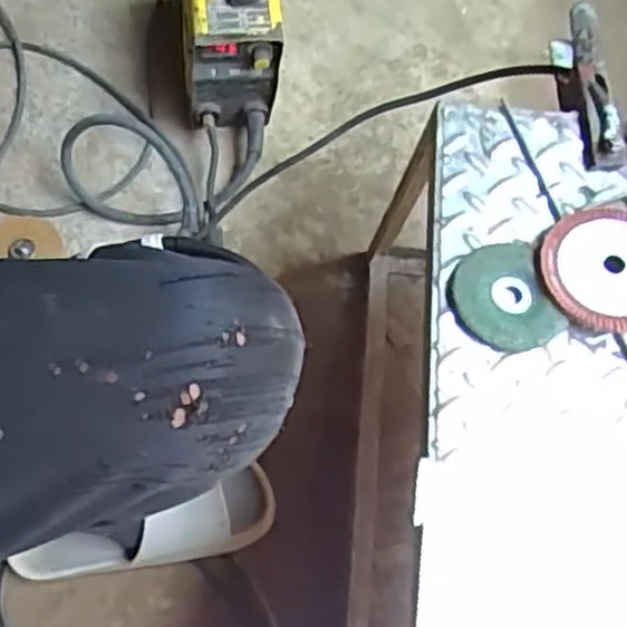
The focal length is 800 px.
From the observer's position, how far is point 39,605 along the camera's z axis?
2.556 feet

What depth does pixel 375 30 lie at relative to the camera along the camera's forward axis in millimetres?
1100

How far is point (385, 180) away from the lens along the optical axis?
1014 mm

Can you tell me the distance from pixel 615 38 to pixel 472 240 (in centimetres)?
65.6

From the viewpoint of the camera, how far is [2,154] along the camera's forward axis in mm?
942

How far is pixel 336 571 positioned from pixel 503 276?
36.5cm

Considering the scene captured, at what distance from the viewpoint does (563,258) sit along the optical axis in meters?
0.64

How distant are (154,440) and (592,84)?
22.20 inches

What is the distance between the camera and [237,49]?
878mm

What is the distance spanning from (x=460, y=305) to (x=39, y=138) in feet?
1.95

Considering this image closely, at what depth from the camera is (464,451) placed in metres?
0.60

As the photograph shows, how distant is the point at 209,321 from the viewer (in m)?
0.32

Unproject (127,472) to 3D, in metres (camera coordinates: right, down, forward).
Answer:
(-0.075, 0.063, 0.310)

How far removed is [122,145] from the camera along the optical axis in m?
0.97

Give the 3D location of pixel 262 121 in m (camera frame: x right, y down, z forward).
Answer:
(-0.066, -0.233, 0.961)

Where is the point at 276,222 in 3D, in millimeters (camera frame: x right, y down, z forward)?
(-50, -111, 970)

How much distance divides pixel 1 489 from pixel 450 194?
464 millimetres
